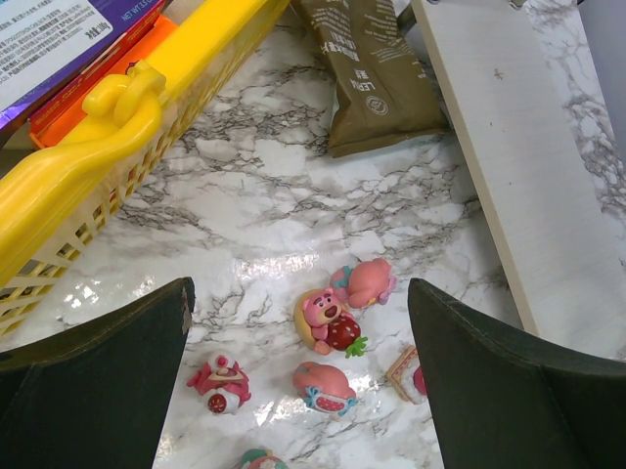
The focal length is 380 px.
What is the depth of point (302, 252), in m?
0.394
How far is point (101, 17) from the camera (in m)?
0.191
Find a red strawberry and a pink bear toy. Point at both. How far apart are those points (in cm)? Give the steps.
Red strawberry: at (344, 331), depth: about 33.8 cm
Pink bear toy: at (364, 285), depth: about 35.6 cm
Gap across the image: about 4.3 cm
Depth gap = 35.6 - 33.8 = 1.8 cm
Distance = sqrt(gap across the image^2 + depth gap^2) = sqrt(4.3^2 + 1.8^2) = 4.7 cm
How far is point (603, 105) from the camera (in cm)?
69.7
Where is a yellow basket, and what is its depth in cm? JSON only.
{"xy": [62, 194], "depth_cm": 10.6}
